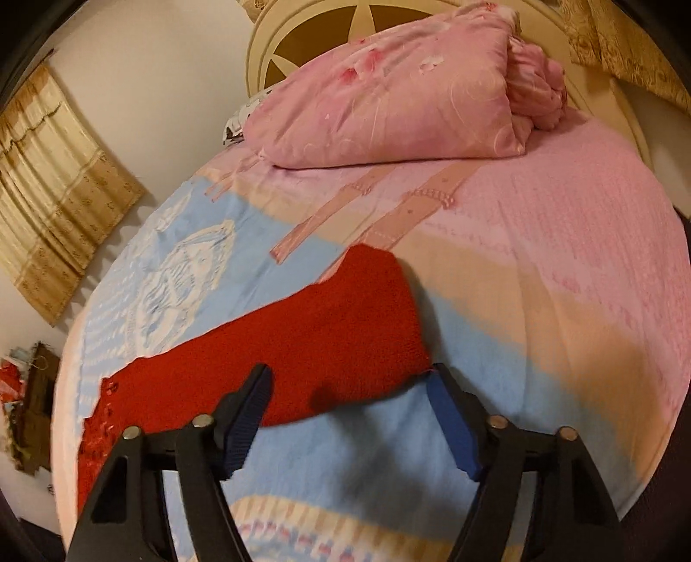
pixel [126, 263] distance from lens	775 mm.
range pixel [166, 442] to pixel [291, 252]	260 mm.
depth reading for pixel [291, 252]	300 mm.
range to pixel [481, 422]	70 mm.
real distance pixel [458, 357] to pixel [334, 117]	337 mm.
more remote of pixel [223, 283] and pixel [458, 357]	Pixel [223, 283].
